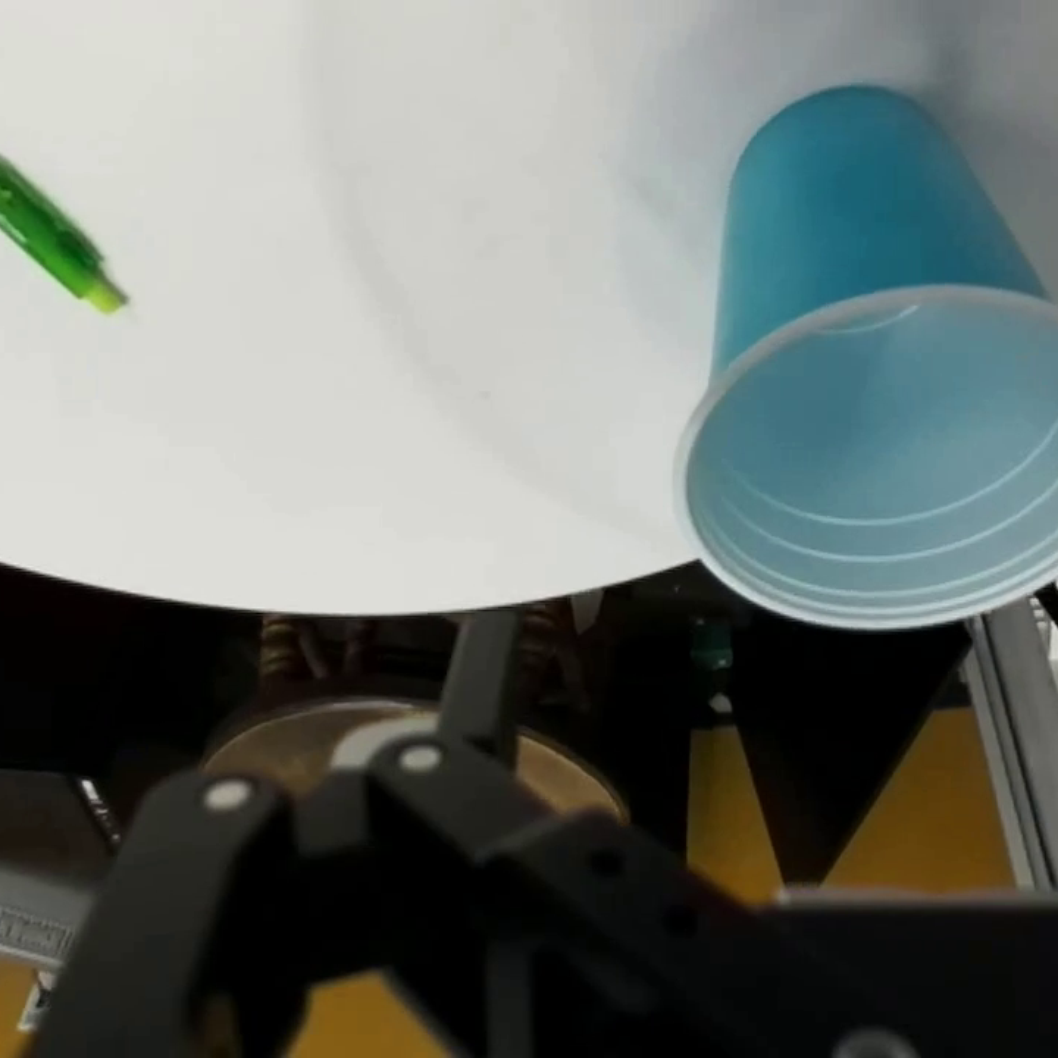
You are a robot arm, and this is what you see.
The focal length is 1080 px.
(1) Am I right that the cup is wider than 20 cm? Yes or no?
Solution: no
